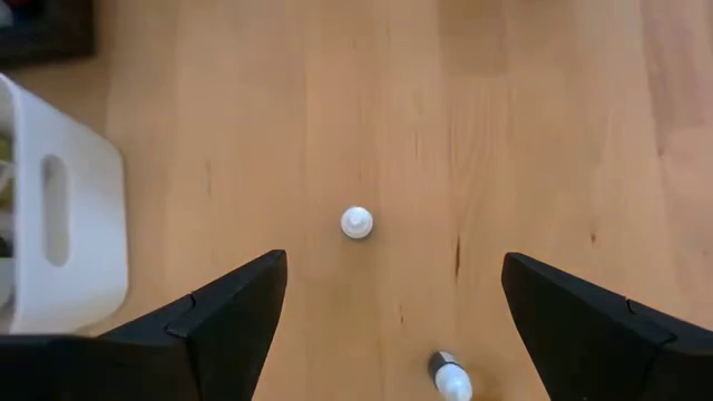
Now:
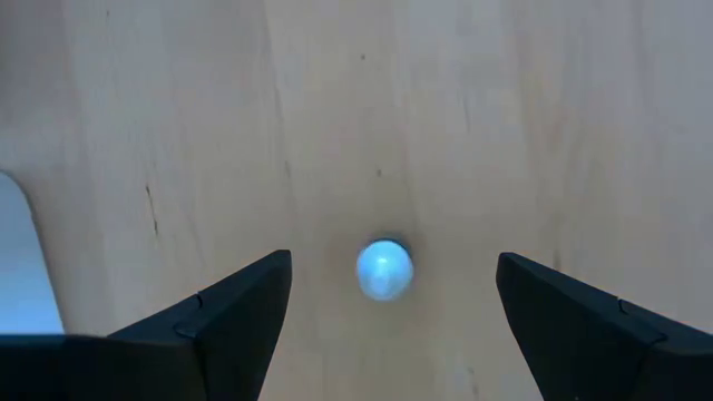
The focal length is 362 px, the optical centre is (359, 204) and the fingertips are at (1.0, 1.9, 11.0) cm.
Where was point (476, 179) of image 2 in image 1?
[417, 186]
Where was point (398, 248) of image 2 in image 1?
[367, 210]
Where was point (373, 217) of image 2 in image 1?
[352, 200]
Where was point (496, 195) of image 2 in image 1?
[427, 196]
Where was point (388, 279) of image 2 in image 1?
[360, 220]
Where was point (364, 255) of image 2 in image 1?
[348, 210]
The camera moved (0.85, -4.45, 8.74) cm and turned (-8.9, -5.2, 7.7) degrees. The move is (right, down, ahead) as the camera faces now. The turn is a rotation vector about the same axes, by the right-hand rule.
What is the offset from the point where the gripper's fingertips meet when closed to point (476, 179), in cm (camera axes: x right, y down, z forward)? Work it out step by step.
Same point in image 1: (417, 186)
Lens distortion: small
Without the rotation = (417, 186) rotated by (8.9, 5.2, -7.7) degrees = (446, 118)
Parallax in y = 118 − 179 = -61 px
Pixels from centre = 118 − 204 = -86 px
Depth = (focal length × move down − pixels from centre × move ahead) / parallax = (362 × (-4.45) − (-86) × 8.74) / (-61) = (-1610.9 − (-751.64)) / (-61) = -859.26 / (-61) = 14.1 cm
Right of the camera = (x − centre x) × depth / focal length = (476 − 359) × 14.1 / 362 = 4.6 cm
Down from the camera = (y − centre y) × depth / focal length = (179 − 204) × 14.1 / 362 = -1.0 cm
From the fingertips = (right, down, depth) − fingertips = (4.6, -1.0, 14.1) − (1.0, 1.9, 11.0) = (3.6, -2.9, 3.1) cm
Between the fingers? no
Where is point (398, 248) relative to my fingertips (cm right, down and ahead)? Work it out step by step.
Same point in image 1: (367, 210)
Lens distortion: small
Without the rotation = (367, 210) rotated by (8.9, 5.2, -7.7) degrees = (397, 150)
Parallax in y = 150 − 248 = -98 px
Pixels from centre = 150 − 204 = -54 px
Depth = (focal length × move down − pixels from centre × move ahead) / parallax = (362 × (-4.45) − (-54) × 8.74) / (-98) = (-1610.9 − (-471.96)) / (-98) = -1138.94 / (-98) = 11.6 cm
Right of the camera = (x − centre x) × depth / focal length = (398 − 359) × 11.6 / 362 = 1.2 cm
Down from the camera = (y − centre y) × depth / focal length = (248 − 204) × 11.6 / 362 = 1.4 cm
From the fingertips = (right, down, depth) − fingertips = (1.2, 1.4, 11.6) − (1.0, 1.9, 11.0) = (0.2, -0.5, 0.6) cm
Between the fingers? maybe
